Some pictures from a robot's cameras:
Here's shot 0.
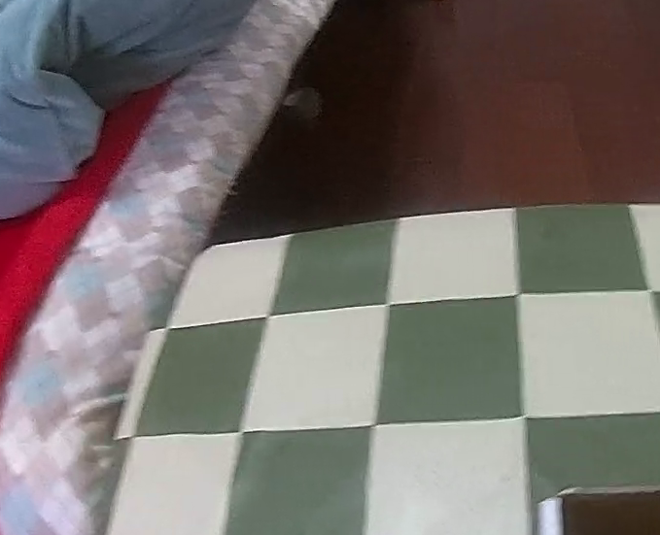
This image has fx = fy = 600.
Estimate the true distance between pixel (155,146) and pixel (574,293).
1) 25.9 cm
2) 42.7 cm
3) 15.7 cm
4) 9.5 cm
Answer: 2
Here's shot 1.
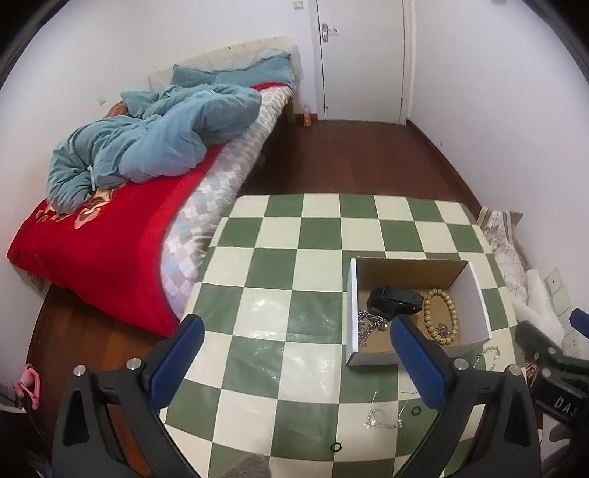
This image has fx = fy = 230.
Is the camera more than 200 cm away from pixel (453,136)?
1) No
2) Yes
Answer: 1
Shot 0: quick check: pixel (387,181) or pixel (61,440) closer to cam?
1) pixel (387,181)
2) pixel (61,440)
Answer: 2
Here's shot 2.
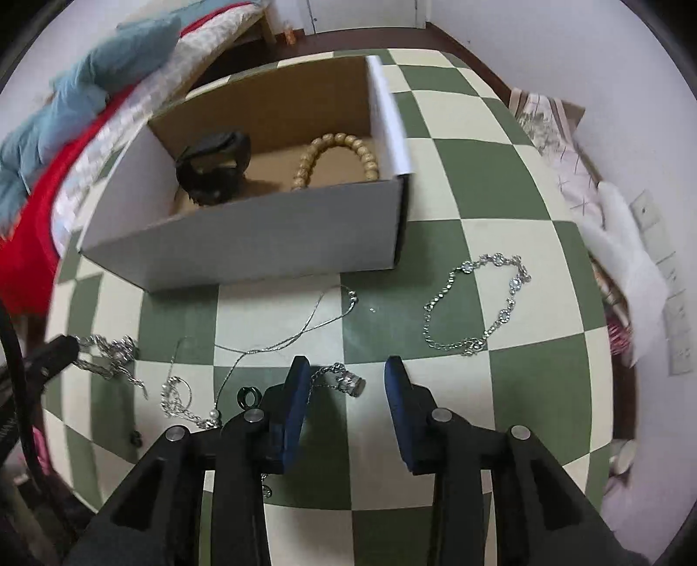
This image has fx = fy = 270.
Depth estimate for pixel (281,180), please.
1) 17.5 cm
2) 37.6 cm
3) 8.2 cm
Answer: 1
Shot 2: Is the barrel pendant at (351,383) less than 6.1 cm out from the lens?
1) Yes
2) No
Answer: 2
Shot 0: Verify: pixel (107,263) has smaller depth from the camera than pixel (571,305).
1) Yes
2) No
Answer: 2
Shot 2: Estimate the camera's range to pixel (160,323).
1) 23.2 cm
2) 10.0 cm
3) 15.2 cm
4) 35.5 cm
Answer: 3
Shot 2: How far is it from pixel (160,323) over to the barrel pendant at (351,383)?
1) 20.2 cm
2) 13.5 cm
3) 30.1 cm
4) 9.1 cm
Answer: 2
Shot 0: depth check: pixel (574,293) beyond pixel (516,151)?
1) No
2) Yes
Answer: 1
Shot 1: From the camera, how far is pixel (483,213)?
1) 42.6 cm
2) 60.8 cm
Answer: 2
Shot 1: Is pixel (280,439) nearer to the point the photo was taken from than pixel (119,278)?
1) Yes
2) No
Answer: 1
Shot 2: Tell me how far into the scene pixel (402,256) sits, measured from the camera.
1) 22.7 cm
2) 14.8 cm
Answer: 2
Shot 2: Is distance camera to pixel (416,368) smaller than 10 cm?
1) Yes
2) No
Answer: 2
